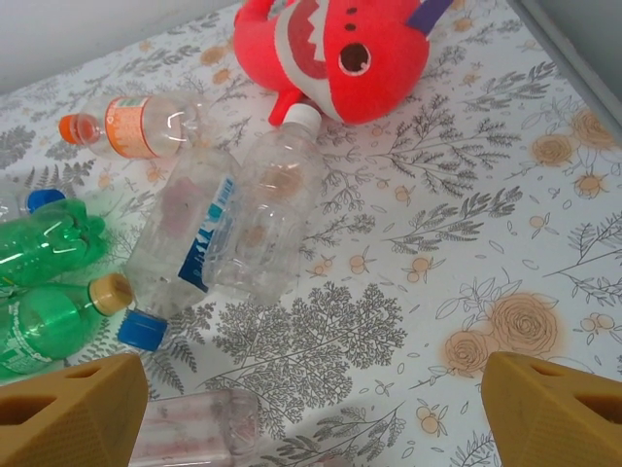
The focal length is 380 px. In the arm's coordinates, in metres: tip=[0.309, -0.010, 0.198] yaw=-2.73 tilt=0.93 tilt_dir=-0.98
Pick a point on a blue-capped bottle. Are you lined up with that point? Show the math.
Blue-capped bottle: at (180, 233)
Where the gripper would land if lowered straight down: (381, 400)
Gap right in the image ≈ -0.135 m
Gap up in the image ≈ 0.116 m
Image right, in the arm's axes = (cos(yaw), sin(yaw)) = (cos(-2.73), sin(-2.73)) = (-0.916, -0.400)
Image up, in the arm's axes = (-sin(yaw), cos(yaw)) = (0.400, -0.916)
Move = gap right × image right + gap up × image up = -0.135 × (-0.916, -0.400) + 0.116 × (0.400, -0.916) = (0.170, -0.052) m
New position = tip + move = (0.309, -0.010) + (0.170, -0.052) = (0.479, -0.062) m
Distance to move = √(0.170² + (-0.052)²) = 0.178 m
Lined up (within 0.02 m)? 0.178 ≥ 0.02, so no
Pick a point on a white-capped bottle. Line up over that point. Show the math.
White-capped bottle: at (272, 209)
Where the gripper would land if lowered straight down: (381, 400)
Gap right in the image ≈ -0.060 m
Gap up in the image ≈ 0.123 m
Image right, in the arm's axes = (cos(yaw), sin(yaw)) = (cos(-2.73), sin(-2.73)) = (-0.916, -0.400)
Image up, in the arm's axes = (-sin(yaw), cos(yaw)) = (0.400, -0.916)
Move = gap right × image right + gap up × image up = -0.060 × (-0.916, -0.400) + 0.123 × (0.400, -0.916) = (0.104, -0.089) m
New position = tip + move = (0.309, -0.010) + (0.104, -0.089) = (0.413, -0.099) m
Distance to move = √(0.104² + (-0.089)²) = 0.137 m
Lined up to begin with (within 0.02 m)? 0.137 ≥ 0.02, so no
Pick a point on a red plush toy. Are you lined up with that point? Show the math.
Red plush toy: at (330, 49)
Where the gripper would land if lowered straight down: (381, 400)
Gap right in the image ≈ -0.009 m
Gap up in the image ≈ 0.239 m
Image right, in the arm's axes = (cos(yaw), sin(yaw)) = (cos(-2.73), sin(-2.73)) = (-0.916, -0.400)
Image up, in the arm's axes = (-sin(yaw), cos(yaw)) = (0.400, -0.916)
Move = gap right × image right + gap up × image up = -0.009 × (-0.916, -0.400) + 0.239 × (0.400, -0.916) = (0.104, -0.215) m
New position = tip + move = (0.309, -0.010) + (0.104, -0.215) = (0.413, -0.225) m
Distance to move = √(0.104² + (-0.215)²) = 0.239 m
Lined up (within 0.02 m)? 0.239 ≥ 0.02, so no
